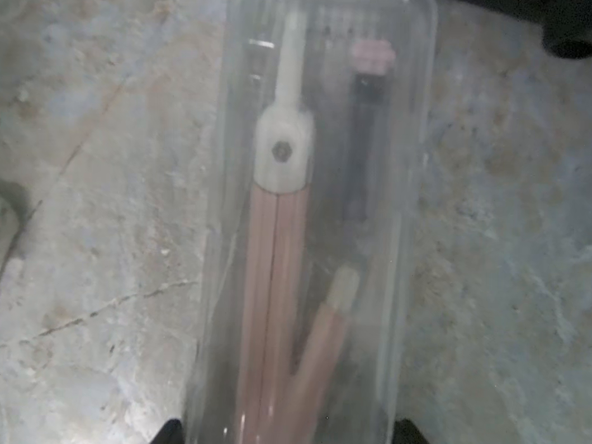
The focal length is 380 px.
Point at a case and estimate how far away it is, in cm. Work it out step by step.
Location: (328, 48)
Edge pixels: (205, 261), (407, 282)
Size in pixels = √((407 − 205)² + (282 − 261)²) = 203 px
True size ≈ 5.1 cm
Depth = focal length × true size / size in pixels = 380 × 5.1 / 203 = 9.5 cm
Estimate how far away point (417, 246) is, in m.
0.097
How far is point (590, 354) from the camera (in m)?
0.097
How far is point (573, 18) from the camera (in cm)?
7.5
